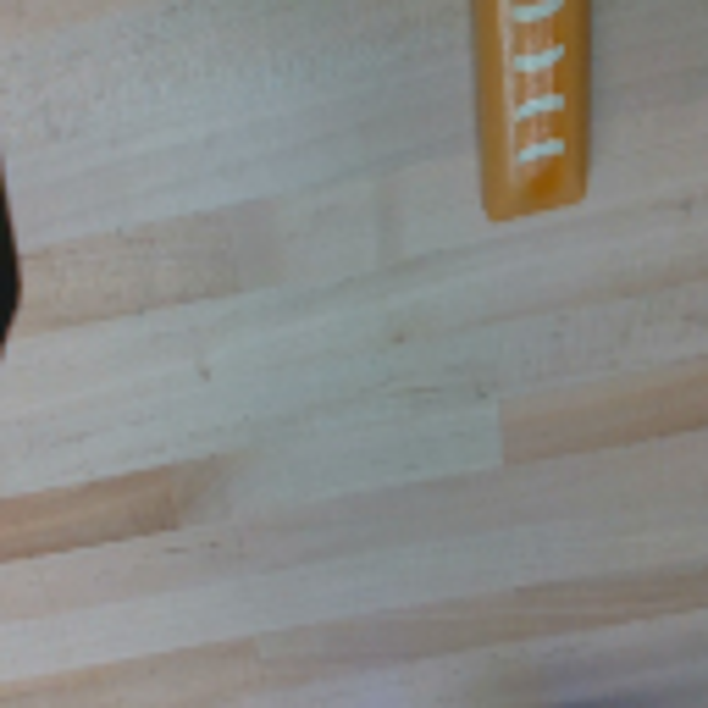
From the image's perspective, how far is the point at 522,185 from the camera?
1.026ft

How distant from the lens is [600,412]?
0.39 meters

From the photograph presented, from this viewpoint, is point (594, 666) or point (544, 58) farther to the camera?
point (594, 666)

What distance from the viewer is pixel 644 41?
31.4 cm

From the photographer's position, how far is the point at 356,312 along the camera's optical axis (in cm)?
36.4

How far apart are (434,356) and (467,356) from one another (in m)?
0.02

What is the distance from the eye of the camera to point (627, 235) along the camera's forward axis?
34.8 cm

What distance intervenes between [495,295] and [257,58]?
0.15 meters

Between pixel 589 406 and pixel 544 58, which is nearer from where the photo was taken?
pixel 544 58

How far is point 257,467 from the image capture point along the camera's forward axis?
400 millimetres

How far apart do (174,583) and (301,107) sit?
240mm

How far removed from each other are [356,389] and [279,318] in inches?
2.11

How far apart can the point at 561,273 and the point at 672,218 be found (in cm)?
5.6

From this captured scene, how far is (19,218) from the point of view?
0.34m

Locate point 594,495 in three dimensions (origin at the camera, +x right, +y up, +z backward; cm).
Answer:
(14.2, -6.4, -40.8)

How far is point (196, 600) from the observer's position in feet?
1.43

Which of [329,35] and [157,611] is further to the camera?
[157,611]

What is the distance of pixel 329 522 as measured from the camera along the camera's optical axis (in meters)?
0.41

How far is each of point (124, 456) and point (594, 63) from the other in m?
0.29

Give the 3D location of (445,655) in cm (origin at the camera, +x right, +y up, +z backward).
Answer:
(6.0, -15.1, -45.5)

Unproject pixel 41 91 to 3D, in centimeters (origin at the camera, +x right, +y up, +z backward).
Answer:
(-14.5, 9.1, -31.9)
